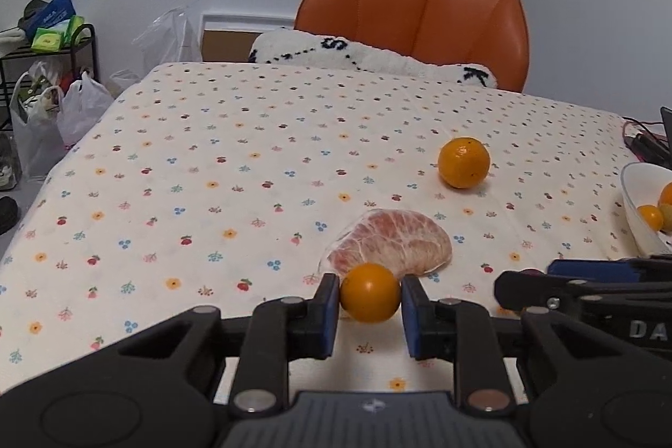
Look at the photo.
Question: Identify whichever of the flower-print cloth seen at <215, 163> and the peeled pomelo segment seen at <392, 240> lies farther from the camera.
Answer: The flower-print cloth

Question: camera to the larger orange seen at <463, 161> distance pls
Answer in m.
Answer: 0.284 m

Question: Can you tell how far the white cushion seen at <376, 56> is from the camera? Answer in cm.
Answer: 72.6 cm

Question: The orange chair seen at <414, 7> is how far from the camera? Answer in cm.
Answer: 78.2 cm

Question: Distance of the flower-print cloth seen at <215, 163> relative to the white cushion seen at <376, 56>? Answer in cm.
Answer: 52.5 cm

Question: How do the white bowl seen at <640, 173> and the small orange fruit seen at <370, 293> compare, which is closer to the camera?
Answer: The small orange fruit

